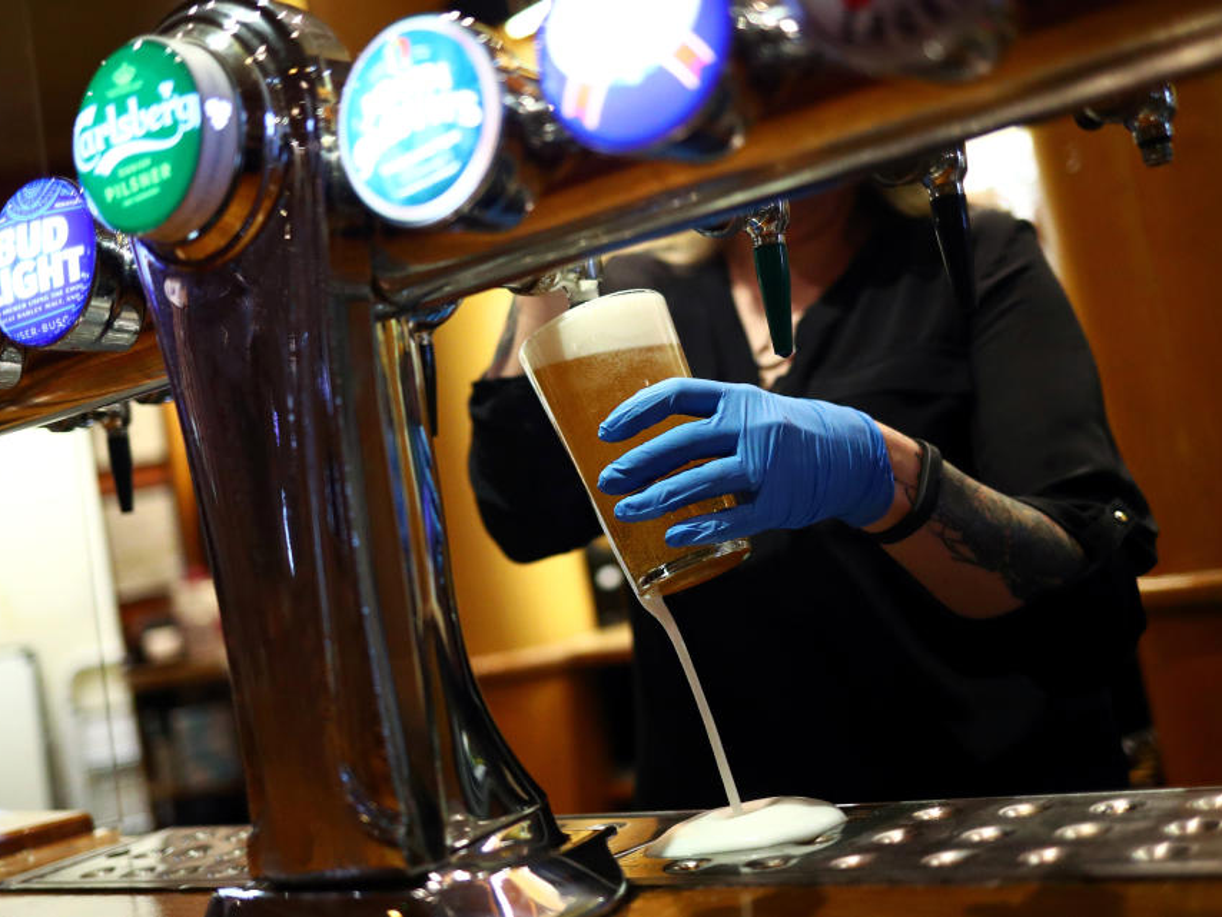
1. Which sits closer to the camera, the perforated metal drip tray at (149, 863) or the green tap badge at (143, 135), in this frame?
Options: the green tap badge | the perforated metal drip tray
the green tap badge
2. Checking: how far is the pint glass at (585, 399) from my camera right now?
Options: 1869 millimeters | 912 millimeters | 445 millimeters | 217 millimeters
912 millimeters
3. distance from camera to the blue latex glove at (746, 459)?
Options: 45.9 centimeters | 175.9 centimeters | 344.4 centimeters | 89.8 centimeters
89.8 centimeters
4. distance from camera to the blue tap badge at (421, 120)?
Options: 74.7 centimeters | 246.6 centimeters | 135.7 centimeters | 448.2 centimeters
74.7 centimeters
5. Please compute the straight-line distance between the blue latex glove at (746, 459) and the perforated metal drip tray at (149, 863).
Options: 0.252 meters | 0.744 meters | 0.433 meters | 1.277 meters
0.433 meters
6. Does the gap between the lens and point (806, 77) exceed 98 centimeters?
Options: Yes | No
No
